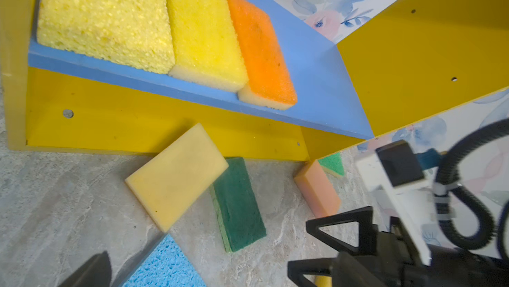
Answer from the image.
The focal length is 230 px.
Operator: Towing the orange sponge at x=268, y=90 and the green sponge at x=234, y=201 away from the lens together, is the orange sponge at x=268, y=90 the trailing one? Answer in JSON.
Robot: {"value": "yes"}
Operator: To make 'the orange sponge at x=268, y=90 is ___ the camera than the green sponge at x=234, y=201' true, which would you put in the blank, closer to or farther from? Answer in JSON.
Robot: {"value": "closer to"}
